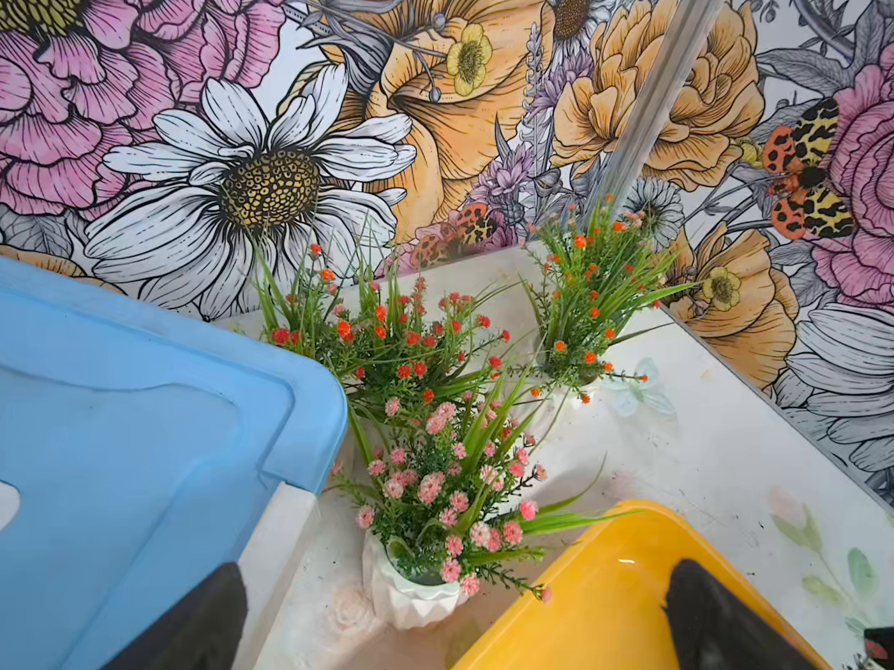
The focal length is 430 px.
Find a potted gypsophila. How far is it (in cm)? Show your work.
Pixel: (600, 268)
Edges: (547, 381), (640, 216)
Size in the image = √((640 − 547)² + (381 − 216)²) = 189 px
True size ≈ 20.7 cm
Depth = focal length × true size ÷ size in the image = 430 × 20.7 ÷ 189 = 47.1 cm
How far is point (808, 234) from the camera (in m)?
0.569
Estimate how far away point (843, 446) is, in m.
0.602
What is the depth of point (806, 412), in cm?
62.8
